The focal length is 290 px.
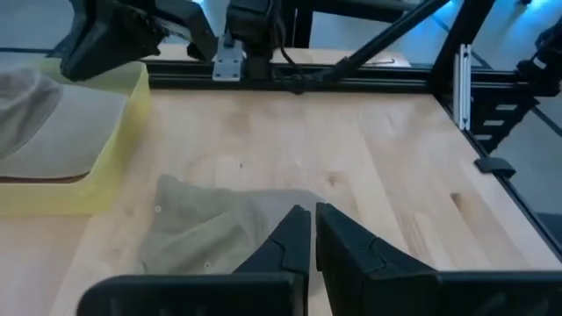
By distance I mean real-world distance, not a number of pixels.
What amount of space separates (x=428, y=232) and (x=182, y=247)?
29.7 centimetres

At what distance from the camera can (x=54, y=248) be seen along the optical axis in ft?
1.002

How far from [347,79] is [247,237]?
0.377 m

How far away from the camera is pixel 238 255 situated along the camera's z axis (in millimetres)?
316

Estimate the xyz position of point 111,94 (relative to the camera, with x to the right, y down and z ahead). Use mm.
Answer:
(-229, -88, 375)

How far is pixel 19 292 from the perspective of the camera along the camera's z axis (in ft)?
0.898

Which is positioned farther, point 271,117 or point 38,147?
point 271,117

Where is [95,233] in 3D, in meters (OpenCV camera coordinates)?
(-0.215, 0.082, 0.321)

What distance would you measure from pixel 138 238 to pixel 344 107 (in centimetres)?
39.2

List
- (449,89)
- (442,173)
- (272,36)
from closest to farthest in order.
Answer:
(442,173)
(272,36)
(449,89)

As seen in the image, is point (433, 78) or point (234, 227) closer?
point (234, 227)

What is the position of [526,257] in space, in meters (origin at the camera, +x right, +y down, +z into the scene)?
(0.296, 0.118, 0.342)

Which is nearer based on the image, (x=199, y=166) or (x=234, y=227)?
(x=234, y=227)

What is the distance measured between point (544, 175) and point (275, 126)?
1.975 meters

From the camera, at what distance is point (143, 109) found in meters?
0.440

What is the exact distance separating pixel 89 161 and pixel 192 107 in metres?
0.203

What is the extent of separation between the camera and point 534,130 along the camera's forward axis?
1971 millimetres

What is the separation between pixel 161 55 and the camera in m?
0.590

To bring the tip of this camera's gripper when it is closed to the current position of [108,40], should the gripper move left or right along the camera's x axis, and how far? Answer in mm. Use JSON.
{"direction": "left", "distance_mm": 159}

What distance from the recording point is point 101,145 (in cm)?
33.7

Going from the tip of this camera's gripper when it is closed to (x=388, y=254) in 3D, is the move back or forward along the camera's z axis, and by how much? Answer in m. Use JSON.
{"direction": "back", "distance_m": 0.044}

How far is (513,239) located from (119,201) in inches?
19.66

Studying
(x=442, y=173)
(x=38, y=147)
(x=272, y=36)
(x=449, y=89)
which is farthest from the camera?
(x=449, y=89)

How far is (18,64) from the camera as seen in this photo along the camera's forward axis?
0.329 m

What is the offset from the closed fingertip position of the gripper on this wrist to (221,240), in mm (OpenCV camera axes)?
(-81, 73, 217)

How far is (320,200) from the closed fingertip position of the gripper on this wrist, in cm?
27.3

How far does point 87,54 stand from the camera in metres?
0.236
